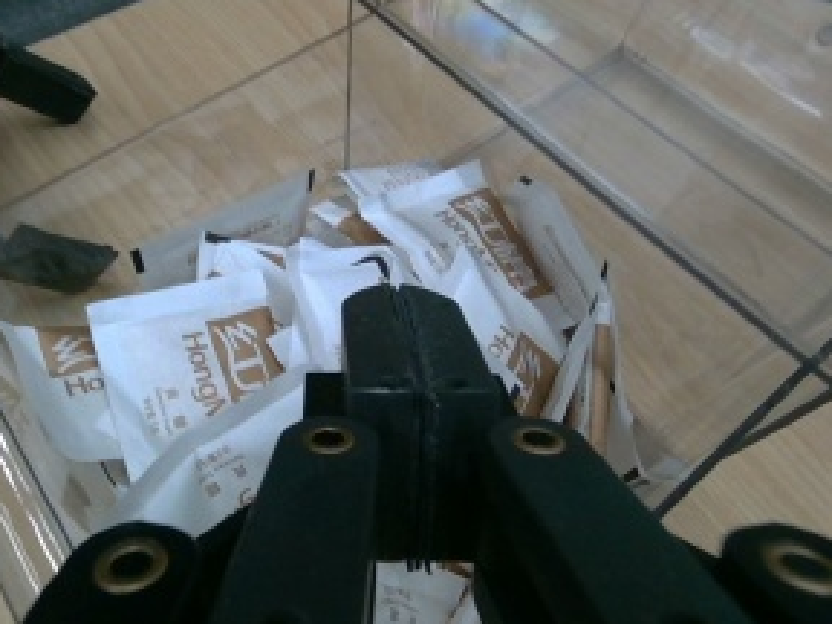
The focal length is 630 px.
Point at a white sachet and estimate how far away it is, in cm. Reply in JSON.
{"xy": [186, 353], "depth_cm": 16.7}
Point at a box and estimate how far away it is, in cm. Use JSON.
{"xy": [712, 88], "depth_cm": 30.9}
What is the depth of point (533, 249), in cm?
20.3
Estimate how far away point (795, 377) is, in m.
0.124
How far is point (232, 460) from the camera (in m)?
0.145
